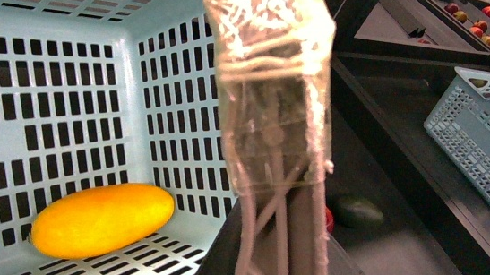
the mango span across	2.3 inches.
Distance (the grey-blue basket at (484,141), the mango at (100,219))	41.1 inches.
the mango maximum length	4.7 inches.
